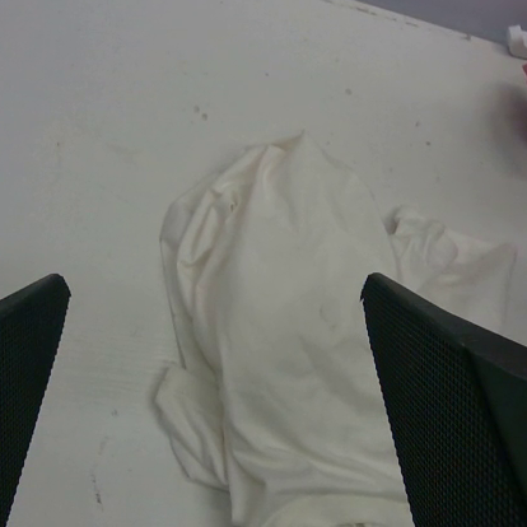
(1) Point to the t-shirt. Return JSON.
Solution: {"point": [292, 339]}
